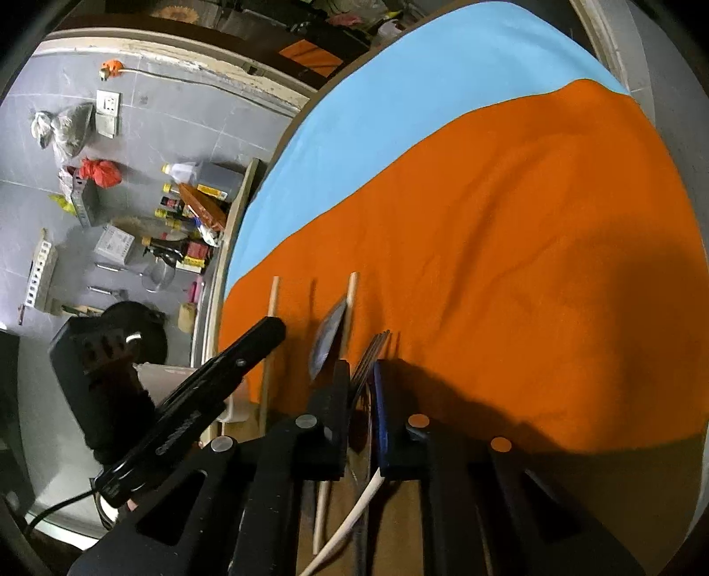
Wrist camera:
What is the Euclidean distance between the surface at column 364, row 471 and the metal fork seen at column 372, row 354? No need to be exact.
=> 6cm
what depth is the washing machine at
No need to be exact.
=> Not in the image
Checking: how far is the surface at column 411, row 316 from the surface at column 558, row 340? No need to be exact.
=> 6cm
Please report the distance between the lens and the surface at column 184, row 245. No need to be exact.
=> 77cm
